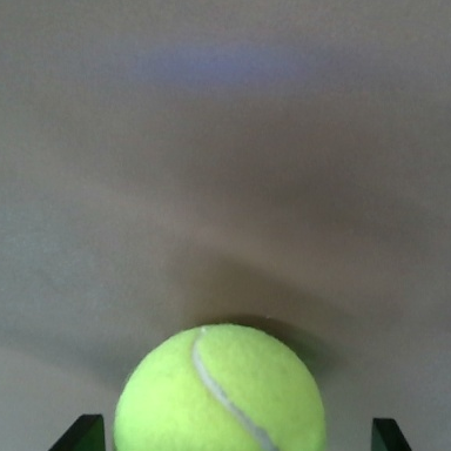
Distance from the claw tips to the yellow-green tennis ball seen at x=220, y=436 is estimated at 0.042 meters.
